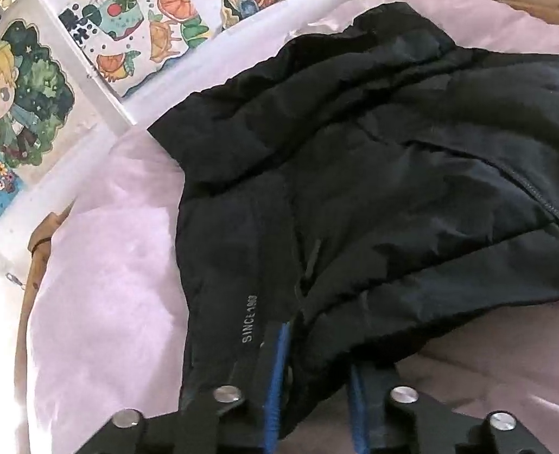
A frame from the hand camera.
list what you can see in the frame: black garment, pink bedding, gripper fingers, colourful illustrated pictures, white wall
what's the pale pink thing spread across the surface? a bed sheet or cover
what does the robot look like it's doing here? The gripper seems to be handling or folding a black garment on a bed.
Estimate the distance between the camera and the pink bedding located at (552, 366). I'd estimate 118 mm.
